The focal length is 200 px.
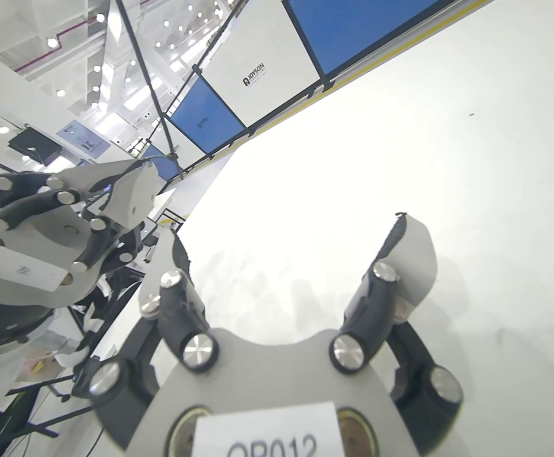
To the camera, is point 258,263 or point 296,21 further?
point 296,21

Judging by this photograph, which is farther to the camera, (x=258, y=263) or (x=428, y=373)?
(x=258, y=263)

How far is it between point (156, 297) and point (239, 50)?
260.4 centimetres

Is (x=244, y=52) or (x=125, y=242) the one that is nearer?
(x=125, y=242)

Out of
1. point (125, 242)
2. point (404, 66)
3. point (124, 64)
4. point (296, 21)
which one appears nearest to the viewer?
point (125, 242)

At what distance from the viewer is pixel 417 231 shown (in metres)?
0.09

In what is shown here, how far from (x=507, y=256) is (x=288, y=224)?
0.19 metres

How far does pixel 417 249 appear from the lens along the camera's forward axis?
8.0cm

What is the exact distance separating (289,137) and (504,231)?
36.5 cm

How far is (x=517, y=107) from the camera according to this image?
0.496ft

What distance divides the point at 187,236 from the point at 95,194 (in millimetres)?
341

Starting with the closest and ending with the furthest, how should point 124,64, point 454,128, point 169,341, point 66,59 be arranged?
1. point 169,341
2. point 454,128
3. point 66,59
4. point 124,64

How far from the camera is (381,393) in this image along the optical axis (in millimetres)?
50

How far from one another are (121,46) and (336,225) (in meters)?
5.82

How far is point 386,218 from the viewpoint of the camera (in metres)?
0.17

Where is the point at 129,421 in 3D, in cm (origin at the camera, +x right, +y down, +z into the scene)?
(-4.4, 5.7, 5.2)

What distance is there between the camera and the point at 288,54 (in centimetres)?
193.1

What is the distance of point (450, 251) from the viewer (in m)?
0.13

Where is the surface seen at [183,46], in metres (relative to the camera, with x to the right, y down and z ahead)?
(-2.281, -3.608, 4.129)

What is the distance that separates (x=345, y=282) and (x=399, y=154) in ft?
0.47

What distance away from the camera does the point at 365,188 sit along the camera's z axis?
20.3cm

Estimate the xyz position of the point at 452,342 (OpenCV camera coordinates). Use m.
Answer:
(0.088, 0.069, 0.104)

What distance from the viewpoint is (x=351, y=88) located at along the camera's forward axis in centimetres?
36.9
